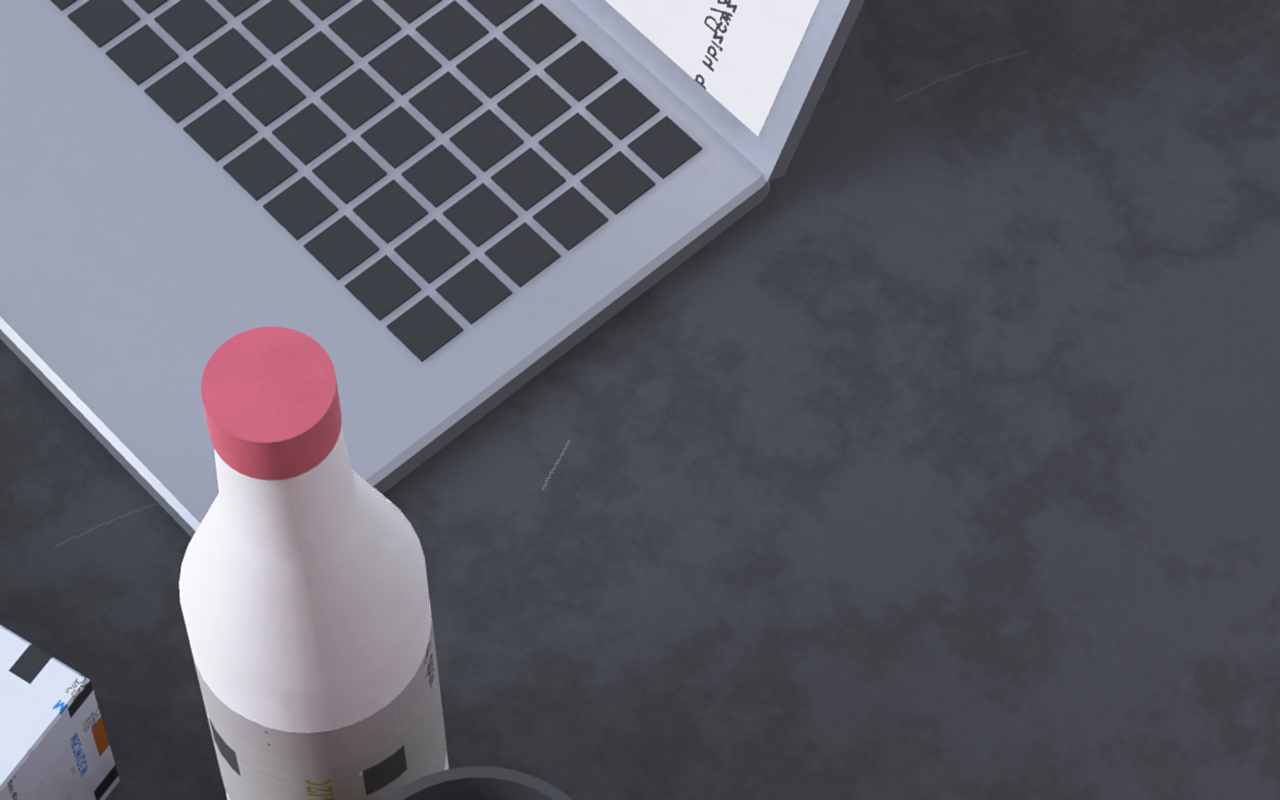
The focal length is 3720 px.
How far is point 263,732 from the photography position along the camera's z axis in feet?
3.00

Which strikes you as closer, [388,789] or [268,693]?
[268,693]

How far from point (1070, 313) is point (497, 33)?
0.20 meters

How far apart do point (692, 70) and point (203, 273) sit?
0.522 feet

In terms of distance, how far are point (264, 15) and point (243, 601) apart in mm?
318

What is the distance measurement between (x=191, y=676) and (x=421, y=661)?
0.479 ft

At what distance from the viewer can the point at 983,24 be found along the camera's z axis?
115.9cm

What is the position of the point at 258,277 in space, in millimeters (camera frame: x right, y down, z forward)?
(-113, -36, 1098)

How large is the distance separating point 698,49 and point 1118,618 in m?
0.21

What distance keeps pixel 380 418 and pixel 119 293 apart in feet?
0.29

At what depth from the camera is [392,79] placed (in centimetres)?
113.3

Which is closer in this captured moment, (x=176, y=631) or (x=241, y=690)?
(x=241, y=690)

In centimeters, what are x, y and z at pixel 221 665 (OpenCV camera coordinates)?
(-10.0, 6.4, 89.2)

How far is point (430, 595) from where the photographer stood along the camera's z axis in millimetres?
1058

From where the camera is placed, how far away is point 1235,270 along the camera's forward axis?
1.11 metres

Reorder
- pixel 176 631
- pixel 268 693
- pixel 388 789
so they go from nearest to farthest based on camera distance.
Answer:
pixel 268 693, pixel 388 789, pixel 176 631

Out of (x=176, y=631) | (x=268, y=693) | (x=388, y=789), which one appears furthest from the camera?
(x=176, y=631)

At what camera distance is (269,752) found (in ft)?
3.03

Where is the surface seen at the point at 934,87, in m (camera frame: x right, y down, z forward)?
(0.091, -0.096, 1.147)

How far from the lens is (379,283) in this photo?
109.6 cm

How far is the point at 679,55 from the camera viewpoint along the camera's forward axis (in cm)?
112.4

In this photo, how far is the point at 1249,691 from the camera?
1041mm
